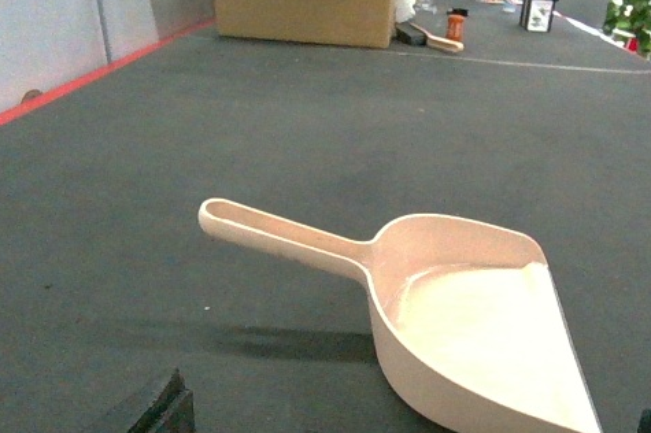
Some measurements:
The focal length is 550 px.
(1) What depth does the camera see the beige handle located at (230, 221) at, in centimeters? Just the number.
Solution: 37.8
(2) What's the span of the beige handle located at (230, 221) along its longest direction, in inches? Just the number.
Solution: 4.8
